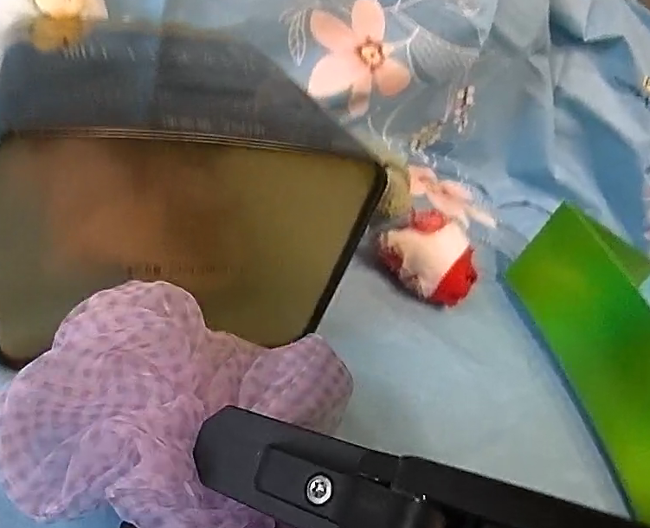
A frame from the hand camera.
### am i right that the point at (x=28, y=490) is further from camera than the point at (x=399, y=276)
no

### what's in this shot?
A wrist or gripper camera view of a light blue floral cloth with a lilac checked scrunchie-like item, a dark-edged container, a small red and white object and something bright green on it.

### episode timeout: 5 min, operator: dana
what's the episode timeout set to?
The episode timeout is 5 min.

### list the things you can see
A dark-edged container, a bunched lilac checked fabric item, a small red and white object, a bright green item, a blue floral cloth and a black gripper part.

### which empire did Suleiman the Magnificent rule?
The Ottoman Empire

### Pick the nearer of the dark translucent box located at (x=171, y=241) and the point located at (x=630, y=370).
dark translucent box

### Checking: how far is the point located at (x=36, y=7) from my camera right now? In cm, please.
20.7

